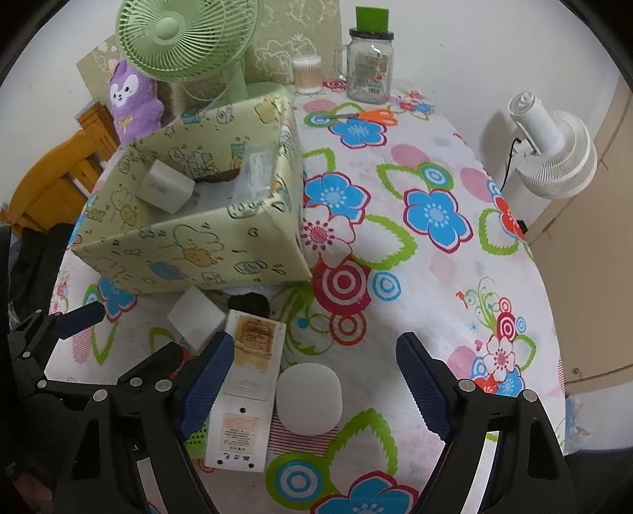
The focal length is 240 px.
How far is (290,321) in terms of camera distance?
195mm

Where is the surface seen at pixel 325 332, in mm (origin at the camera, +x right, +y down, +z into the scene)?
(8, 49, 189)

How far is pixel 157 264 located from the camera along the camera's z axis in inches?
6.05

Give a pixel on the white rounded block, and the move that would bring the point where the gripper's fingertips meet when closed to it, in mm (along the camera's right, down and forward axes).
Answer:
(309, 399), offset (-5, 53, 23)

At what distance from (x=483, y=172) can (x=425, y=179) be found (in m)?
0.109

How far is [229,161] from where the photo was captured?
241 millimetres

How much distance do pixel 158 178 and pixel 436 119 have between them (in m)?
0.422

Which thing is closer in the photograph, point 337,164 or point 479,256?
point 479,256

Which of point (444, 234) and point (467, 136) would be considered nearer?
point (444, 234)

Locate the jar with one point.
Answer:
[370,59]

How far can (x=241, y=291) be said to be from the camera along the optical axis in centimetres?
20.8

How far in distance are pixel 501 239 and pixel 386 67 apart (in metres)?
0.311

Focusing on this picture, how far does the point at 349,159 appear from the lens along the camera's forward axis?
0.905ft

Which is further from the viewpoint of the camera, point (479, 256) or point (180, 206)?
point (180, 206)

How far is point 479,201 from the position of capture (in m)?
0.238

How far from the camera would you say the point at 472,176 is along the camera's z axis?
25.7 cm

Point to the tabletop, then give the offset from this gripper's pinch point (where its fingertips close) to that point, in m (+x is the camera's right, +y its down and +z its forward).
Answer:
[415,301], offset (0.085, -0.011, 0.064)

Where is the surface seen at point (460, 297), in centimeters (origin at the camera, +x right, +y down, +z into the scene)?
(13.2, 2.4, 19.1)

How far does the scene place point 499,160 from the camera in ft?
1.974

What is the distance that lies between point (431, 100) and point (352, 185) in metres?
0.460
